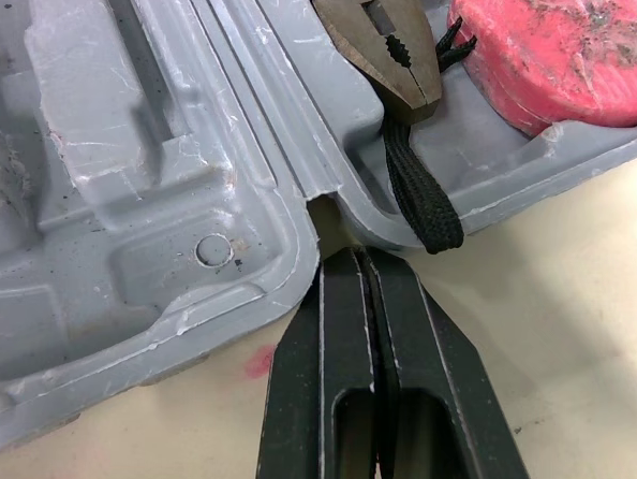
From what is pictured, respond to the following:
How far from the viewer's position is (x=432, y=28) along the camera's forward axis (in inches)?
4.78

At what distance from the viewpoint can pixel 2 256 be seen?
84 mm

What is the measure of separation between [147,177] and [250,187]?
0.92 inches

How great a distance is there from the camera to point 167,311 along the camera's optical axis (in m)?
0.074

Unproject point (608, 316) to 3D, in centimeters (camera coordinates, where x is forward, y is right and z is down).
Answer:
(10.5, 7.3, 1.9)

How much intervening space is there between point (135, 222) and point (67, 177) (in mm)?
19

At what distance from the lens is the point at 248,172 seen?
0.284ft

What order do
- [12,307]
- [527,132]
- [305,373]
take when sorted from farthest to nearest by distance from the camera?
[527,132] > [12,307] > [305,373]

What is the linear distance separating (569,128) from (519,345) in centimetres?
5.1

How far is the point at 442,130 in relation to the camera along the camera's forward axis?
0.341 ft

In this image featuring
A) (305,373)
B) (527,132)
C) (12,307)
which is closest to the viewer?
(305,373)

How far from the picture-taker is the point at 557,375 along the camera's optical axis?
3.88 inches

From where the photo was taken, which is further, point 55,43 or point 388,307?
point 55,43

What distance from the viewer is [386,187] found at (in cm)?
9.3

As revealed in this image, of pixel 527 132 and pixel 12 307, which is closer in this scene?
pixel 12 307

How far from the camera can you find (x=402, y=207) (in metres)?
0.086

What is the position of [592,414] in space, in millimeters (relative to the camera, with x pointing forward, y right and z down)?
(97, 63, 40)

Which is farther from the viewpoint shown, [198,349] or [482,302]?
[482,302]

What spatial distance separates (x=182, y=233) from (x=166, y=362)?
32 millimetres

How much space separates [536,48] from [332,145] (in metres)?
0.055

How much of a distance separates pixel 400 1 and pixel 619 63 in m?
0.054

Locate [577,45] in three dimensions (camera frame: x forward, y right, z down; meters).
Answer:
(0.097, 0.061, -0.045)

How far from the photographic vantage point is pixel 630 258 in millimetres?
111
